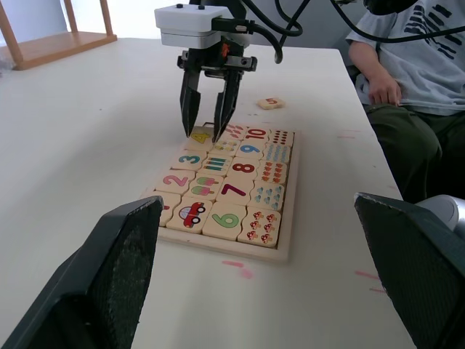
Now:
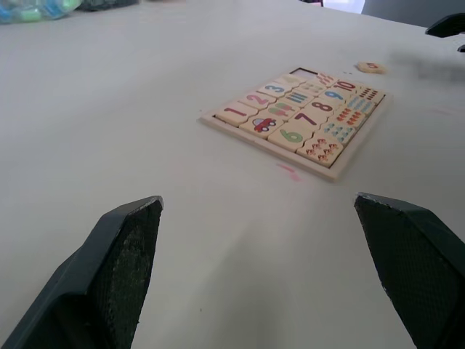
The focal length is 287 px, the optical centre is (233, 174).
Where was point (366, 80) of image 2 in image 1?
[272, 119]
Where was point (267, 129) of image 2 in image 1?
[198, 220]
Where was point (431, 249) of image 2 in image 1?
on the gripper
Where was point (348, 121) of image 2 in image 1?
[274, 179]
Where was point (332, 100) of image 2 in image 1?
[250, 156]
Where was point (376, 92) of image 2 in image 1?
[286, 133]
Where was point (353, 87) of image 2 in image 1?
[264, 133]
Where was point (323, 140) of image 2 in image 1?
[259, 213]
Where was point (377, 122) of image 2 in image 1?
[299, 168]
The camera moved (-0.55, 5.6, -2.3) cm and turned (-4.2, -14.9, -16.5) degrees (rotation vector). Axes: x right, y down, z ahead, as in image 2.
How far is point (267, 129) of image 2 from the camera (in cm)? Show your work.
Same point in image 1: (198, 220)
Lens distortion: small
Without the rotation = (198, 220) rotated by (4.2, 14.9, 16.5) degrees = (263, 198)
Parallax in y = 198 - 129 = 69 px
Pixels from centre = 198 - 174 = 24 px
Depth = (focal length * move down - pixels from centre * move ahead) / parallax = (287 * 5.6 - 24 * (-2.3)) / 69 = (1607.2 - (-55.2)) / 69 = 1662.4 / 69 = 24.1 cm
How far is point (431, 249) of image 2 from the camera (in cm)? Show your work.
Same point in image 1: it moves with the camera, so can't triangulate
Depth: about 6.5 cm
